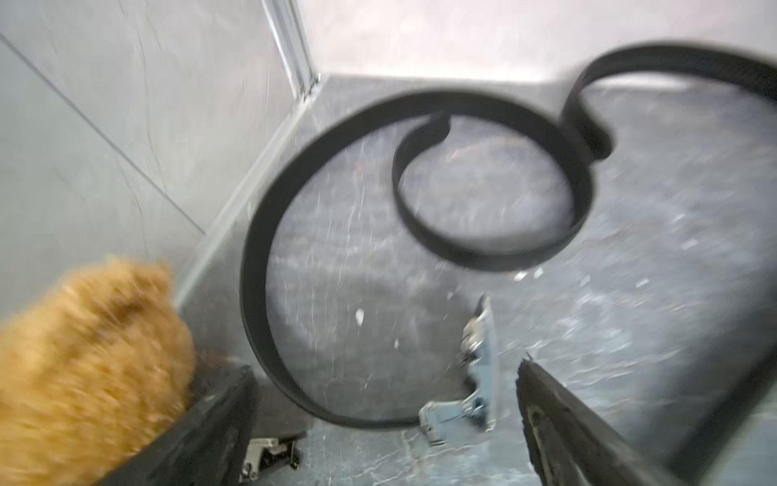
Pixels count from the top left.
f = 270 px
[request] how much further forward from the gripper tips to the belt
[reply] Roughly 20 cm.
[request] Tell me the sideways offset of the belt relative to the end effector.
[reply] About 18 cm to the right.
